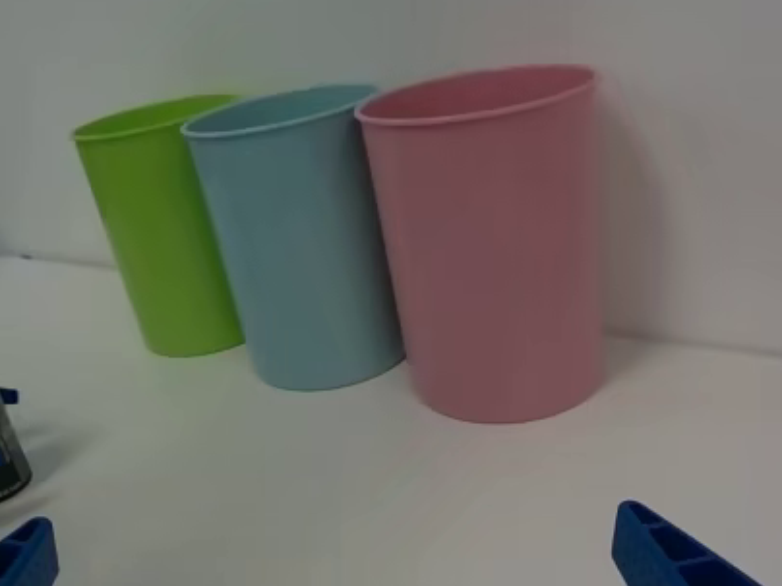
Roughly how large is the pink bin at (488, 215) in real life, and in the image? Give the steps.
Actual size ≈ 24.7 cm
Edges: (473, 75), (522, 421)
Size in the image = √((522 − 473)² + (421 − 75)²) = 349 px
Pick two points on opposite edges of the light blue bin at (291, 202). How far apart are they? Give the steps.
Actual size ≈ 25.2 cm
Edges: (275, 96), (326, 387)
Size in the image = √((326 − 275)² + (387 − 96)²) = 295 px
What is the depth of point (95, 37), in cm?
78.5
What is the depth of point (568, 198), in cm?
44.7
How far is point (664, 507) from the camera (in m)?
0.414
